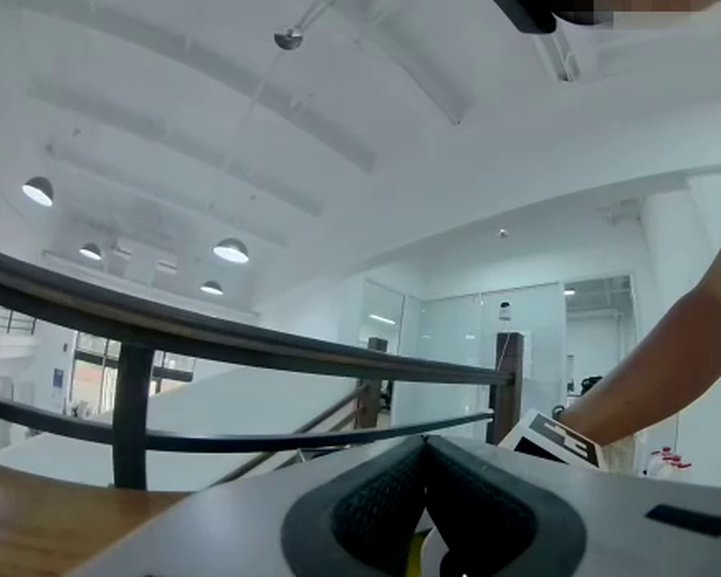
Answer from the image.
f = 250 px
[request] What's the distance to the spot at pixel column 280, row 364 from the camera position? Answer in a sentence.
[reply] The spot at pixel column 280, row 364 sits about 0.56 metres away.
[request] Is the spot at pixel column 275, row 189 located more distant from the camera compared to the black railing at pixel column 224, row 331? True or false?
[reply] True.
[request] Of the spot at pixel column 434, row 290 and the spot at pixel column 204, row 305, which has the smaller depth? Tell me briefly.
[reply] Should be the spot at pixel column 434, row 290.
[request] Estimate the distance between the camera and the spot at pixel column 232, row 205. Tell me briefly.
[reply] 5.12 metres, roughly.
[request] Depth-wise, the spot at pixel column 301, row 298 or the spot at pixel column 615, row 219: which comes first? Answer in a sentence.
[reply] The spot at pixel column 615, row 219 is closer.
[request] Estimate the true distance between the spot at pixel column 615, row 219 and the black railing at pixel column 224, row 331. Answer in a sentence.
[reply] They're about 4.80 metres apart.
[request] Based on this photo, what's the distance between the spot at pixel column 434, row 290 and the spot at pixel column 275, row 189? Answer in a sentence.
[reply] They're about 3.70 metres apart.
